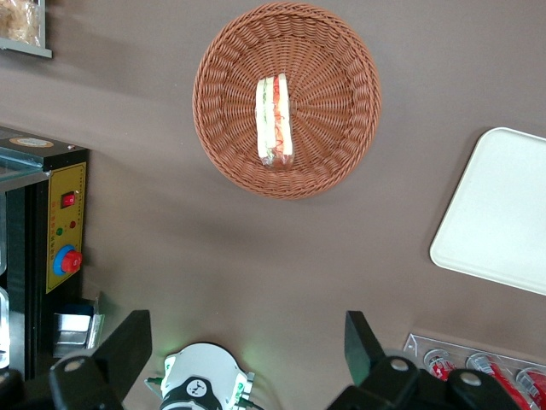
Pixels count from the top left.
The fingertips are 455 mm off the tabletop.
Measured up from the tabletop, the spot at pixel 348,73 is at 16 mm.
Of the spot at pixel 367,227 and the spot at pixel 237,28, the spot at pixel 237,28 is higher.
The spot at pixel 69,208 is 62 mm above the tabletop.
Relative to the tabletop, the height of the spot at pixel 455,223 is 0 mm.
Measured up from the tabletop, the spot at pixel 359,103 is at 26 mm.
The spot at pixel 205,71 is 54 mm above the tabletop.
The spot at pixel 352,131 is 24 mm above the tabletop.
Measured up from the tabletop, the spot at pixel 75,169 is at 49 mm.
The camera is 595 mm above the tabletop.
